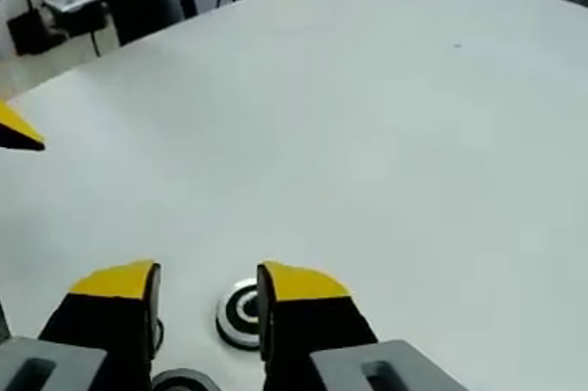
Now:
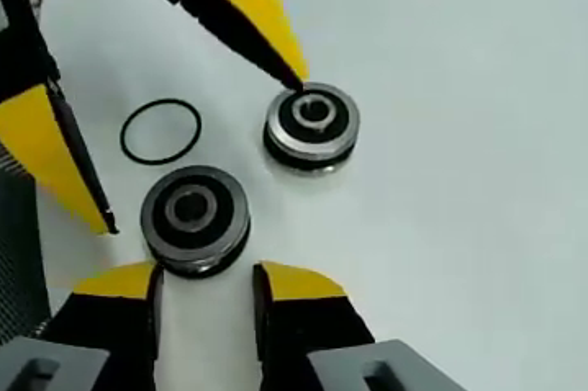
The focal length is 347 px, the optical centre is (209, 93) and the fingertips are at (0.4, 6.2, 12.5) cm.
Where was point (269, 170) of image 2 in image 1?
[228, 356]
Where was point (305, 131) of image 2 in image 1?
[251, 326]
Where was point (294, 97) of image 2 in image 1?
[235, 296]
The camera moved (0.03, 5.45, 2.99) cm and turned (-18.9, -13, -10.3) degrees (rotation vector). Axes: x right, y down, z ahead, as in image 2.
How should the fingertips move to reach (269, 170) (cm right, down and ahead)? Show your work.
Same point in image 1: (228, 356)
Lens distortion: too large to triangulate
Depth ≈ 15.2 cm
Right of the camera = (x - centre x) × depth / focal length = (269 - 209) × 15.2 / 347 = 2.6 cm
Down from the camera = (y - centre y) × depth / focal length = (170 - 93) × 15.2 / 347 = 3.4 cm
From the fingertips = (right, down, depth) - fingertips = (2.6, 3.4, 15.2) - (0.4, 6.2, 12.5) = (2.2, -2.8, 2.7) cm
Is that point where the fingertips would close? no
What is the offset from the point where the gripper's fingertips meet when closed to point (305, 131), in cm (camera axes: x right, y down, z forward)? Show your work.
Same point in image 1: (251, 326)
Lens distortion: too large to triangulate
Depth ≈ 14.2 cm
Right of the camera ≈ 4.1 cm
Down from the camera ≈ 1.6 cm
From the fingertips = (right, down, depth) - fingertips = (4.1, 1.6, 14.2) - (0.4, 6.2, 12.5) = (3.7, -4.6, 1.7) cm
Is that point where the fingertips would close? no
